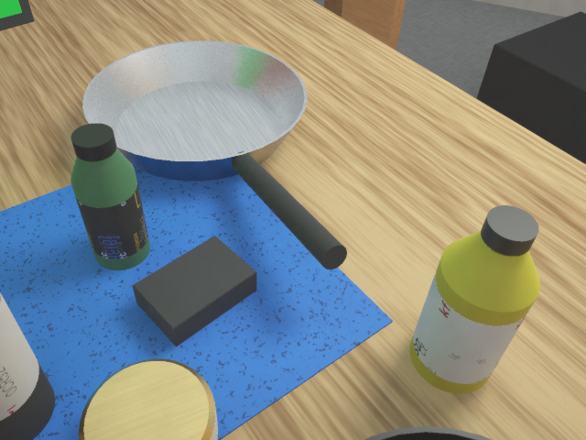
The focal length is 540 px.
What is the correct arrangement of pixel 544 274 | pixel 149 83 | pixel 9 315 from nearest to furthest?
1. pixel 9 315
2. pixel 544 274
3. pixel 149 83

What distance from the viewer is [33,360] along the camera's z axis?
34.6cm

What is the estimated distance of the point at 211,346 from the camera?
1.374 ft

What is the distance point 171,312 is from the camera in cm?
40.9

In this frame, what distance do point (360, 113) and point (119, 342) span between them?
395 mm

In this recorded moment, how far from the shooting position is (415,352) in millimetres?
410

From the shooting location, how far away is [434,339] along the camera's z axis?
377 mm

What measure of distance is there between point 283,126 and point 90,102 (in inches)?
8.27

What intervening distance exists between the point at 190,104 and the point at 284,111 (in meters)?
0.11

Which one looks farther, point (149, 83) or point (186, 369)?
point (149, 83)

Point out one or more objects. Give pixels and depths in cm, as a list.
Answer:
- pan (209, 122): 62.2 cm
- box (195, 290): 42.4 cm
- bottle (477, 302): 33.1 cm

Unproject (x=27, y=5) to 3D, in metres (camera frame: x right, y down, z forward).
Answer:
(-0.256, -0.207, 0.521)

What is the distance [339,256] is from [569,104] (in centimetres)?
169.0

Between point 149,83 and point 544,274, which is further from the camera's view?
point 149,83

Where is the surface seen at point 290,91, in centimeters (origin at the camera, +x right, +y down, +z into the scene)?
(-0.3, -15.0, 62.9)

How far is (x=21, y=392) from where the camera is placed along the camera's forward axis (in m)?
0.33

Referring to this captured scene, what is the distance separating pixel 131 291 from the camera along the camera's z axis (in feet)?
1.49

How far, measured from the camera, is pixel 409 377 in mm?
410
